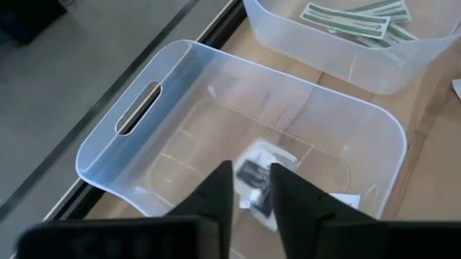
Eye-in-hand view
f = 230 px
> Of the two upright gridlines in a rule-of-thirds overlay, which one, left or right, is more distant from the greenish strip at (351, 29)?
left
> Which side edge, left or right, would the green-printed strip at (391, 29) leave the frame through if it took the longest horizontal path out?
left
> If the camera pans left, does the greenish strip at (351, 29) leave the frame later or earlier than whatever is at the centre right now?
earlier
